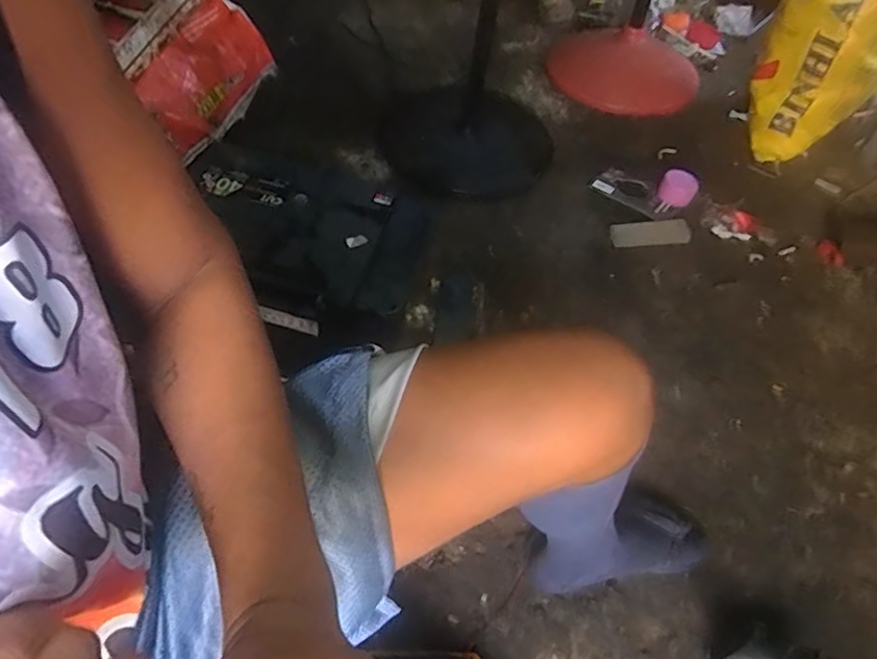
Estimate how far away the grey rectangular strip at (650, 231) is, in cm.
118.0
